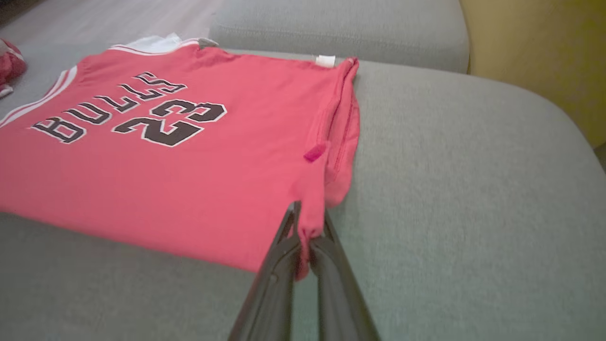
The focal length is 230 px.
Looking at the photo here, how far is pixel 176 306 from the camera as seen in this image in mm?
177

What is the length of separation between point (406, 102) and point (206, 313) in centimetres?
30.3

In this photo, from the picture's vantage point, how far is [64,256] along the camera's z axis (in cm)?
19.5

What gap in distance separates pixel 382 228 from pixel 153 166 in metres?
0.21

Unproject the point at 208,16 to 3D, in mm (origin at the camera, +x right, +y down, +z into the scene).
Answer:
(-486, -888, 1173)

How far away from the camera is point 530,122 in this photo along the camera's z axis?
278 mm

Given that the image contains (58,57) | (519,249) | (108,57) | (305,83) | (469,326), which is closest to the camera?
(469,326)

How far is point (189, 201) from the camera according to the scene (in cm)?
18.5

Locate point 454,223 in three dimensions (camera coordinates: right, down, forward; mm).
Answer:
(134, 31, 204)

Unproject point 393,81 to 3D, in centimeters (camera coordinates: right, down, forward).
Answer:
(12.1, -14.5, 31.0)

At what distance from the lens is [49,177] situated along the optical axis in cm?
19.2

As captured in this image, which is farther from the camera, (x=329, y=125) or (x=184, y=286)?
(x=329, y=125)

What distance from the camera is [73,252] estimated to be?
0.644 feet

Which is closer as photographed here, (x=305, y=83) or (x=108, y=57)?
(x=305, y=83)

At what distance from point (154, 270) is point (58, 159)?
140 millimetres

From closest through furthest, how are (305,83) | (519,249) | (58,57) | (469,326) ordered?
(469,326) → (519,249) → (305,83) → (58,57)

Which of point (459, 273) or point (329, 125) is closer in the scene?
point (459, 273)

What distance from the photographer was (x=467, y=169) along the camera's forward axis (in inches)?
9.14

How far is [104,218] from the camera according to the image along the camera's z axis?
17.4 cm

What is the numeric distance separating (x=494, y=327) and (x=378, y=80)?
289mm

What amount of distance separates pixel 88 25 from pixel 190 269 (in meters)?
1.76

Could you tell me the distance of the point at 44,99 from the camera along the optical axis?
0.26 metres

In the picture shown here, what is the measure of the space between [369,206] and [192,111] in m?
0.21
